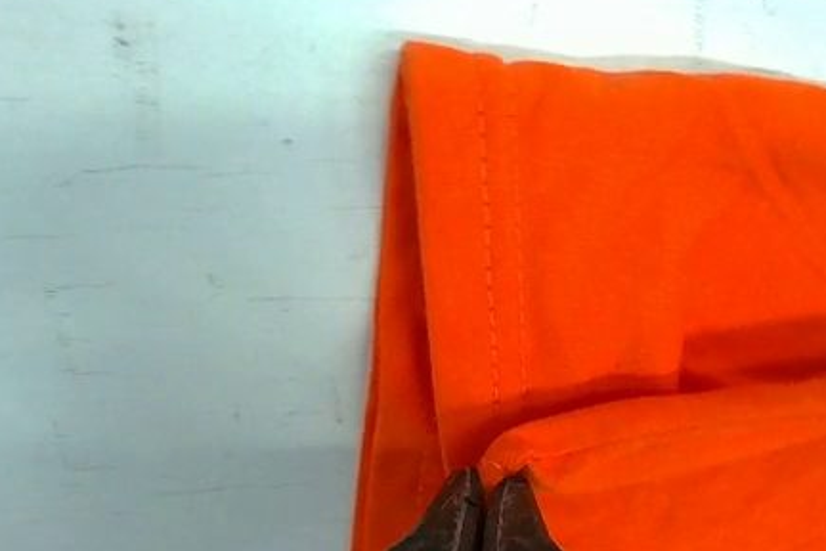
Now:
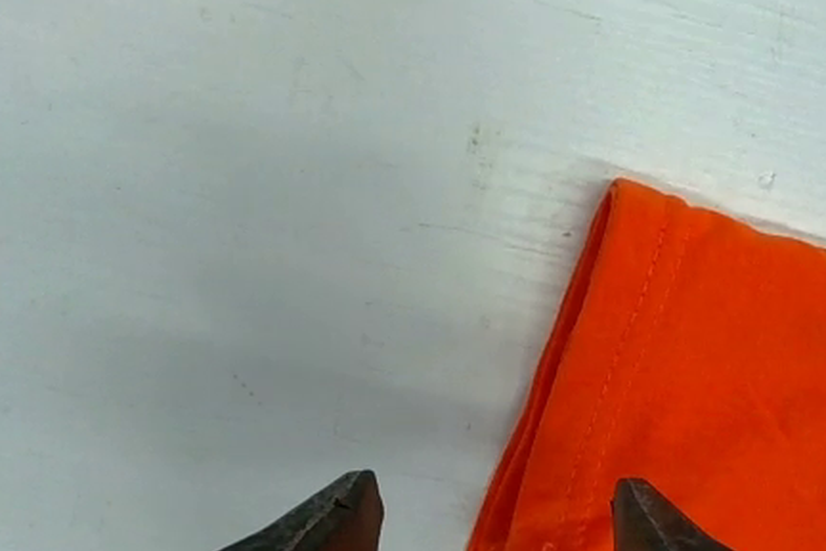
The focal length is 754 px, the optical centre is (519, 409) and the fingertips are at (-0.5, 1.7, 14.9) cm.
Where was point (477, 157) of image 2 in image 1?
[132, 63]
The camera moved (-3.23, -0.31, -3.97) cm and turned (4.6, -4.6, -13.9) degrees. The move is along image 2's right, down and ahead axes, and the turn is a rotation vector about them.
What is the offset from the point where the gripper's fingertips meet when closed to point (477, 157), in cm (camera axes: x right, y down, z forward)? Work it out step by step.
Same point in image 1: (132, 63)
Lens distortion: small
With the camera's turn undone = (132, 63) rotated by (-4.6, 4.6, 13.9) degrees = (297, 74)
Shift in x = 297 - 477 = -180 px
Pixels from centre = 297 - 519 = -222 px
Depth = (focal length × move right - pixels from centre × move ahead) / shift = (754 × (-3.23) - (-222) × (-3.97)) / (-180) = (-2435.42 - 881.34) / (-180) = -3316.76 / (-180) = 18.4 cm
Right of the camera = (x - centre x) × depth / focal length = (477 - 519) × 18.4 / 754 = -1.0 cm
Down from the camera = (y - centre y) × depth / focal length = (157 - 409) × 18.4 / 754 = -6.1 cm
Offset = (right, down, depth) - fingertips = (-1.0, -6.1, 18.4) - (-0.5, 1.7, 14.9) = (-0.5, -7.8, 3.5) cm
If I closed now, would that point be between the fingertips? no
